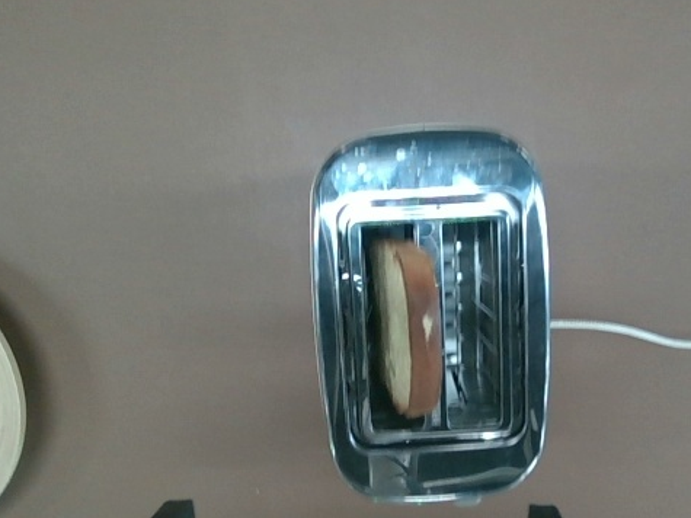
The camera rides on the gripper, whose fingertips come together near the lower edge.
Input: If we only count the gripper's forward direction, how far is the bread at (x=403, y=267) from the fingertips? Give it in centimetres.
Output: 16.7 centimetres.
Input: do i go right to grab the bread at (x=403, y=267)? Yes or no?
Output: Yes.
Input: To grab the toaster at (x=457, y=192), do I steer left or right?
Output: Right.
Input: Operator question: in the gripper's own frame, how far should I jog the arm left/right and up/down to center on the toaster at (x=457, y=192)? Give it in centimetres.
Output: Right 4.6 centimetres and up 11.2 centimetres.
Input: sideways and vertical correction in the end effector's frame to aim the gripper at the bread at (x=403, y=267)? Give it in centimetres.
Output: Right 1.1 centimetres and up 6.7 centimetres.
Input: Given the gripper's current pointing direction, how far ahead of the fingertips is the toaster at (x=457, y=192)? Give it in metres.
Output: 0.205 metres.
